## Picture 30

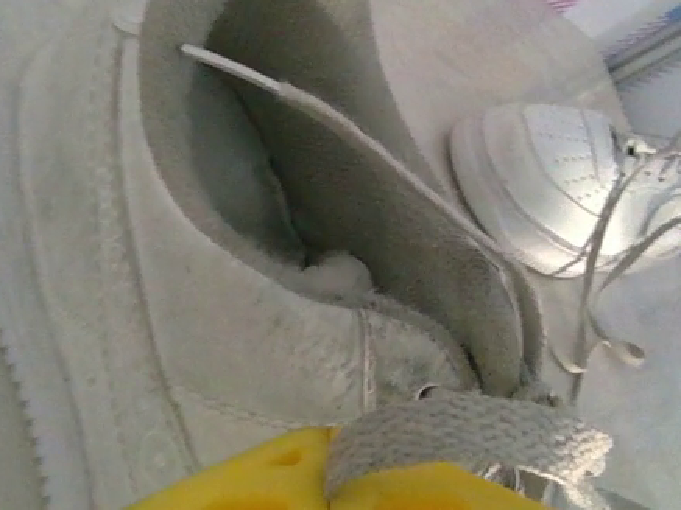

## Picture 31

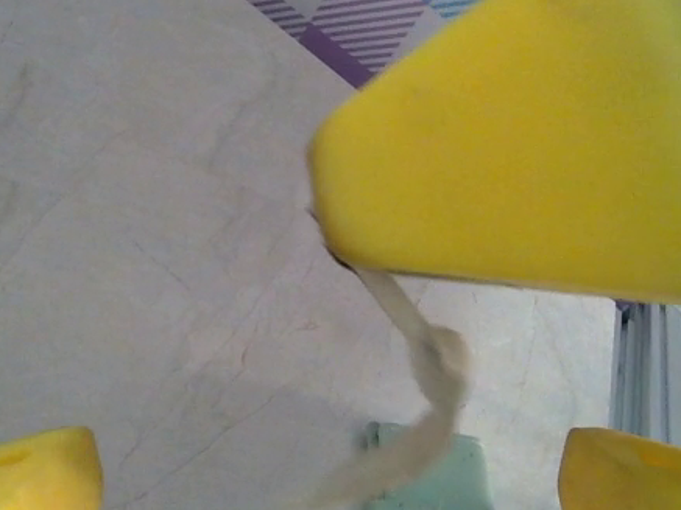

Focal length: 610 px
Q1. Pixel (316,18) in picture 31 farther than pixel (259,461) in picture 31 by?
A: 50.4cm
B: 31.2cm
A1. B

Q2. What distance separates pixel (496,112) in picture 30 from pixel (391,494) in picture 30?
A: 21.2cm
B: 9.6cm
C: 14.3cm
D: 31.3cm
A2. D

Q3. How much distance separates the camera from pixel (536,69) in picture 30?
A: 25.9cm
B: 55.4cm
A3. B

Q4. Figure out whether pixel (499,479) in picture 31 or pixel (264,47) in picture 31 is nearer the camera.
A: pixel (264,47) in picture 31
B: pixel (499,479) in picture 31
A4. B

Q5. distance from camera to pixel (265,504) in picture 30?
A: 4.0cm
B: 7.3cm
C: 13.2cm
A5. B

